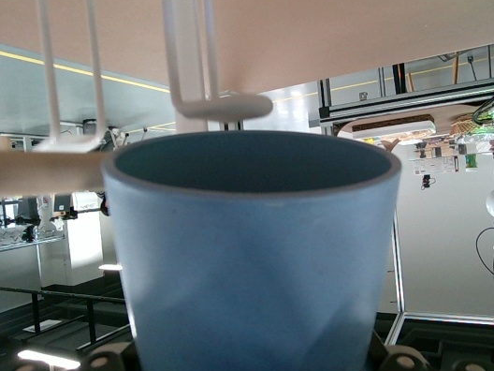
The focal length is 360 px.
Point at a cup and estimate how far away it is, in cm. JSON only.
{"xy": [252, 234], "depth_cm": 7.0}
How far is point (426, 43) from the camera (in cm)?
53.7
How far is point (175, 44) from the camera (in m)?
0.153
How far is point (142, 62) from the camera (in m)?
0.505
